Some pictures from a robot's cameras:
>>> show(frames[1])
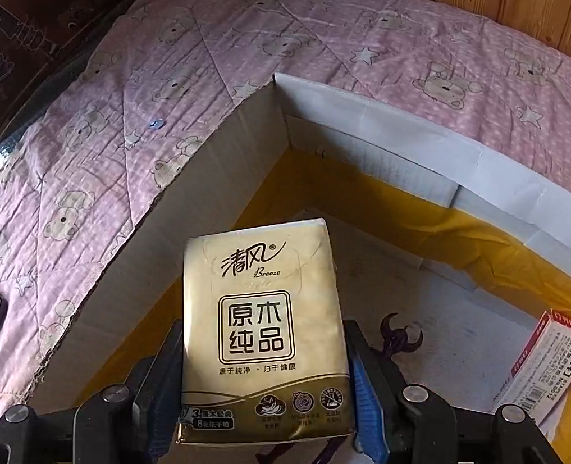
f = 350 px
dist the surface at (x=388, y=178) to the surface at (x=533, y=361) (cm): 13.1
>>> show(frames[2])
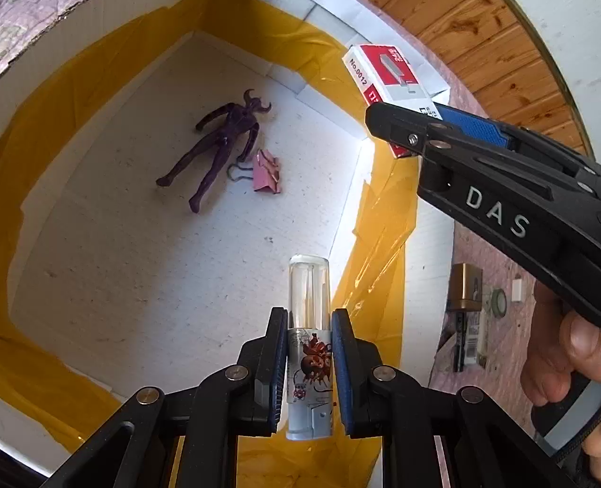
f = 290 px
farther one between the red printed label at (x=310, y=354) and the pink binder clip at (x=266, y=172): pink binder clip
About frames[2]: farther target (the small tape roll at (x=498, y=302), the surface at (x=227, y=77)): small tape roll at (x=498, y=302)
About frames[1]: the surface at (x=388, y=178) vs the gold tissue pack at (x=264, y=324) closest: gold tissue pack at (x=264, y=324)
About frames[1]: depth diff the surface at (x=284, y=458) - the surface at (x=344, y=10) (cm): -18.8
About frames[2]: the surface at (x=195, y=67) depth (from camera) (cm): 21.9
